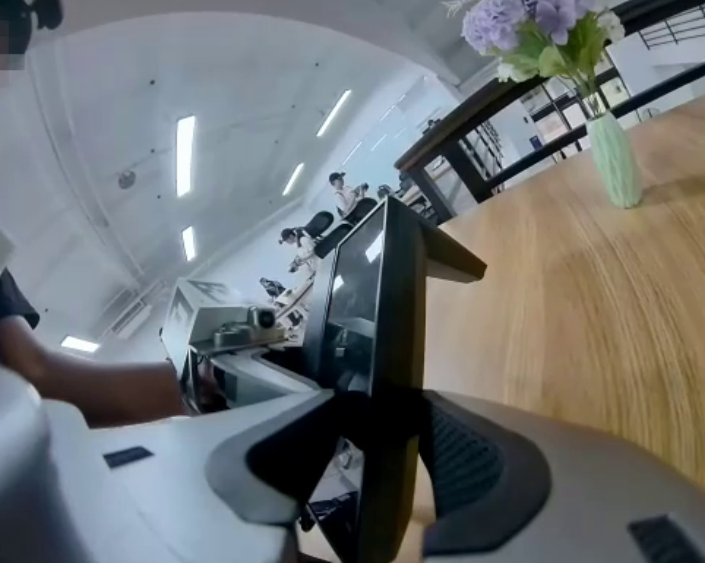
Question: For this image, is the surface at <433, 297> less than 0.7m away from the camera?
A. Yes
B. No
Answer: A

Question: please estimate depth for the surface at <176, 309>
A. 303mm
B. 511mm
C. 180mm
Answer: C

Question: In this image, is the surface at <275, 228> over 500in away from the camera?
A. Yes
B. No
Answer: B

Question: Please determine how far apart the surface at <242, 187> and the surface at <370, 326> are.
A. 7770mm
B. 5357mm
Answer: B

